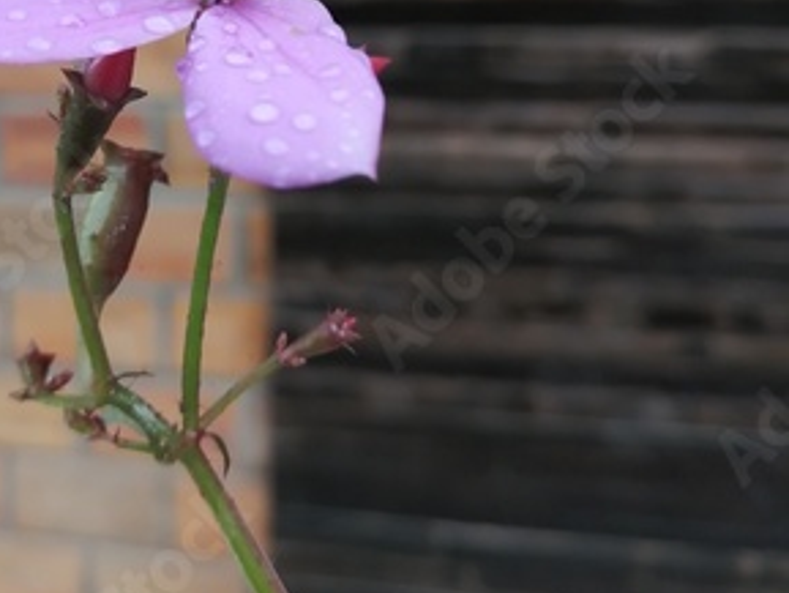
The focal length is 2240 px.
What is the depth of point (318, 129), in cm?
14.0
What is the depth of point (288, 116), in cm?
14.2
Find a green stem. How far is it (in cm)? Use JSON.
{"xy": [266, 583], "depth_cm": 16.0}
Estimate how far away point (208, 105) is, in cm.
14.3
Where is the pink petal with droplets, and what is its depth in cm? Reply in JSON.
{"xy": [36, 17], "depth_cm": 15.2}
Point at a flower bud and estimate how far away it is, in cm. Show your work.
Location: (116, 217)
Opposite edges: (96, 312), (137, 148)
Apparent size = sqrt((137 - 96)**2 + (312 - 148)**2) = 169 px
True size ~ 1.2 cm
Depth = focal length * true size / apparent size = 2240 * 1.2 / 169 = 15.9 cm
